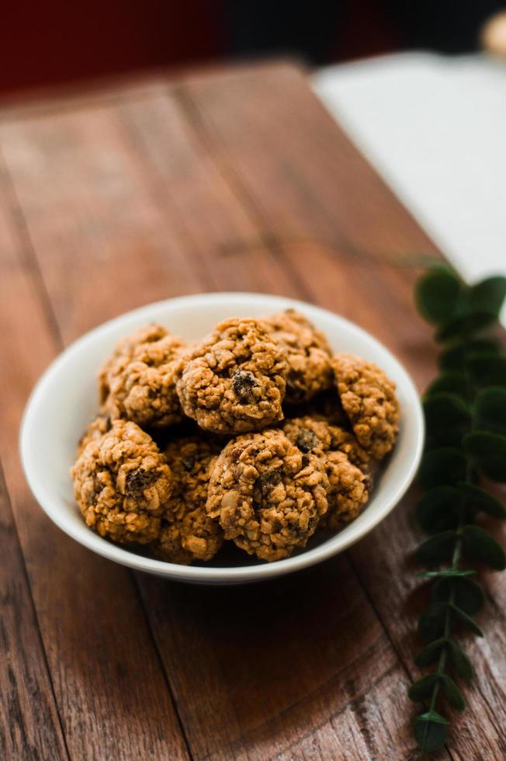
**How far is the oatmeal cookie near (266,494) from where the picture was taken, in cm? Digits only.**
40.7

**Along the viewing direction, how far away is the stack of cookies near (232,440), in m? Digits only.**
0.418

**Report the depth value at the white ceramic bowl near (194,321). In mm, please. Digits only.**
502

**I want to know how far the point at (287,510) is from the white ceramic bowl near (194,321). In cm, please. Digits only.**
12.9

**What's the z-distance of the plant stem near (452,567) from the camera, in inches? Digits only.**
17.6

